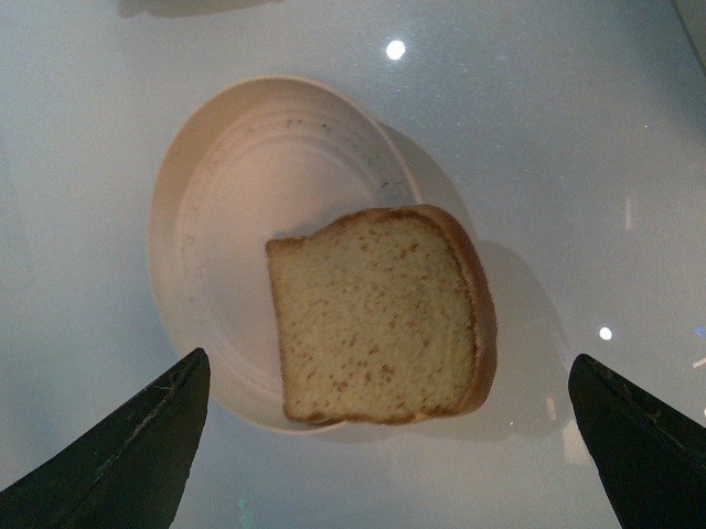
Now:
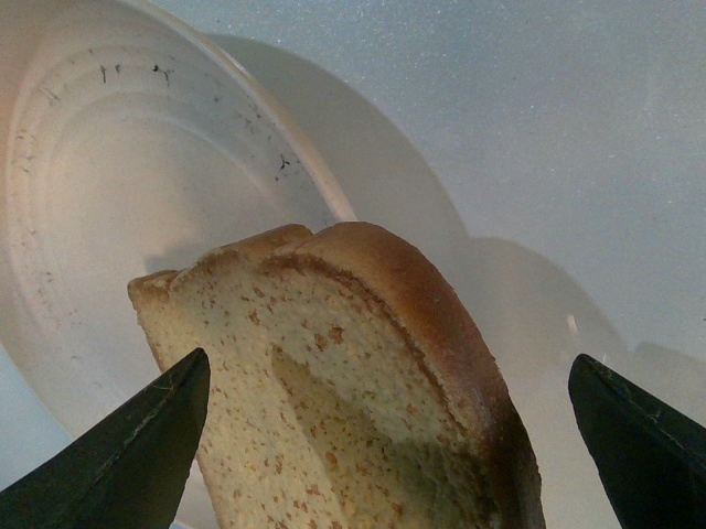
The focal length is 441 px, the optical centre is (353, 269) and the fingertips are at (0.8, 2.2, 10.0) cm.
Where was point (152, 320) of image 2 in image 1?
[280, 262]
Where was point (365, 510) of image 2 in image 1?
[406, 350]
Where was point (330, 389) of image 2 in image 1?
[401, 280]
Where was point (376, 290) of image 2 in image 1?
[438, 223]
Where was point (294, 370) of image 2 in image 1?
[382, 273]
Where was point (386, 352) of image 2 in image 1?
[437, 251]
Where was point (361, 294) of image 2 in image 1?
[431, 225]
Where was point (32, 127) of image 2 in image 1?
[227, 144]
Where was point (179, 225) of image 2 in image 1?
[305, 212]
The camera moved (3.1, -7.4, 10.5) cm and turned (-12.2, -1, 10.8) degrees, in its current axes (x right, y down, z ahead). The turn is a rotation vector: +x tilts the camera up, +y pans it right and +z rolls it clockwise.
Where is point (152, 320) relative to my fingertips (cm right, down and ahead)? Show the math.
In image 1: (280, 262)
Lens distortion: small
Corrected for the turn = (280, 262) rotated by (12.2, 1, -10.8) degrees = (277, 181)
Parallax in y = 181 - 320 = -139 px
Pixels from centre = 181 - 269 = -88 px
Depth = (focal length × move down - pixels from centre × move ahead) / parallax = (441 × (-7.4) - (-88) × 10.5) / (-139) = (-3263.4 - (-924)) / (-139) = -2339.4 / (-139) = 16.8 cm
Right of the camera = (x - centre x) × depth / focal length = (152 - 353) × 16.8 / 441 = -7.7 cm
Down from the camera = (y - centre y) × depth / focal length = (320 - 269) × 16.8 / 441 = 1.9 cm
Offset = (right, down, depth) - fingertips = (-7.7, 1.9, 16.8) - (0.8, 2.2, 10.0) = (-8.5, -0.3, 6.8) cm
Would closing now pinch that exact spot? no
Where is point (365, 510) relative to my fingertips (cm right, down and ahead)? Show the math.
In image 1: (406, 350)
Lens distortion: small
Corrected for the turn = (406, 350) rotated by (12.2, 1, -10.8) degrees = (418, 244)
Parallax in y = 244 - 510 = -266 px
Pixels from centre = 244 - 269 = -25 px
Depth = (focal length × move down - pixels from centre × move ahead) / parallax = (441 × (-7.4) - (-25) × 10.5) / (-266) = (-3263.4 - (-262.5)) / (-266) = -3000.9 / (-266) = 11.3 cm
Right of the camera = (x - centre x) × depth / focal length = (365 - 353) × 11.3 / 441 = 0.3 cm
Down from the camera = (y - centre y) × depth / focal length = (510 - 269) × 11.3 / 441 = 6.2 cm
Offset = (right, down, depth) - fingertips = (0.3, 6.2, 11.3) - (0.8, 2.2, 10.0) = (-0.5, 4.0, 1.3) cm
Would closing now pinch that exact spot? no
